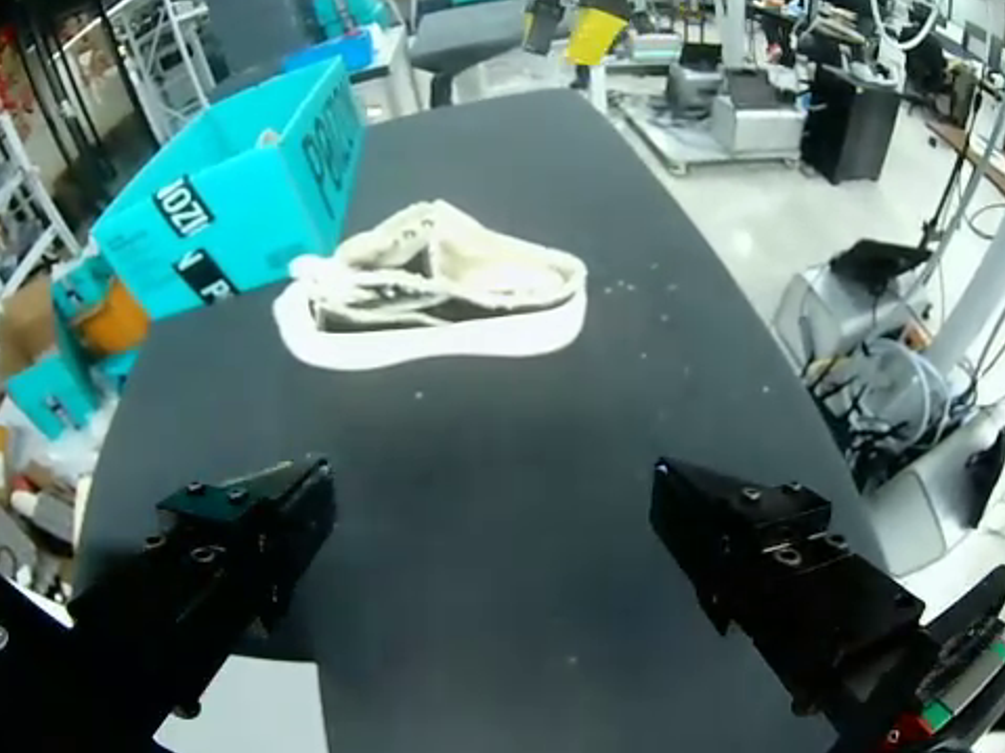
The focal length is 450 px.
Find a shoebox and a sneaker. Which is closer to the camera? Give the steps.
Shoebox: at (248, 194), depth ≈ 38.4 cm
Sneaker: at (429, 284), depth ≈ 28.1 cm
Depths: 28.1 < 38.4
Closer: sneaker
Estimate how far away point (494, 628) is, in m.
0.210
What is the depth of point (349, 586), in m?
0.237
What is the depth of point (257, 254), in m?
0.436
